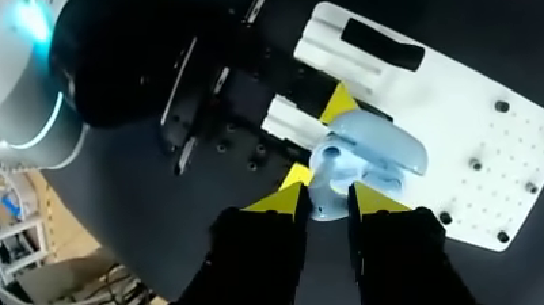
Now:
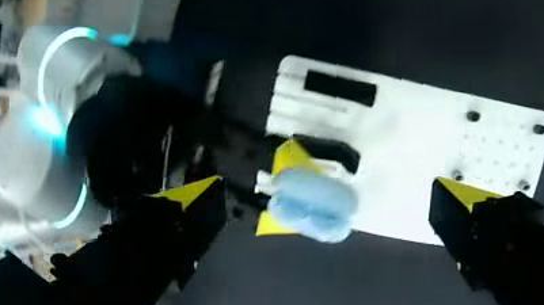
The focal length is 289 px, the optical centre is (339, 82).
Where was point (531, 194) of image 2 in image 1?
[535, 198]
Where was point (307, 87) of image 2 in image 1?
[343, 38]
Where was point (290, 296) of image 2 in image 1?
hidden
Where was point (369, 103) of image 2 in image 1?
[412, 67]
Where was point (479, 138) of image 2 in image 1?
[502, 130]
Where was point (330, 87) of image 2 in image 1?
[368, 43]
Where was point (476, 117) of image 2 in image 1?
[505, 108]
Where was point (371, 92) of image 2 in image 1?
[417, 56]
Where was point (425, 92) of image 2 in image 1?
[460, 72]
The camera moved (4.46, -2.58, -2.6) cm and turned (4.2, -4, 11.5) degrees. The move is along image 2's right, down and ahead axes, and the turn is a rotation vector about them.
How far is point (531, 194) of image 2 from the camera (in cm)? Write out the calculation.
In image 1: (535, 198)
Lens distortion: too large to triangulate
Depth by eye ≈ 24.3 cm
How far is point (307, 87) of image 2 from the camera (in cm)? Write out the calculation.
In image 1: (343, 38)
Lens distortion: small
With the camera's turn undone = (343, 38) rotated by (-4.2, 4, -11.5) degrees = (356, 57)
Disparity in x = 356 - 307 = 49 px
Pixels from centre = 356 - 339 = 17 px
Depth = (focal length * move right - pixels from centre * move ahead) / disparity = (289 * 4.46 - 17 * (-2.6)) / 49 = (1288.94 - (-44.2)) / 49 = 1333.14 / 49 = 27.2 cm
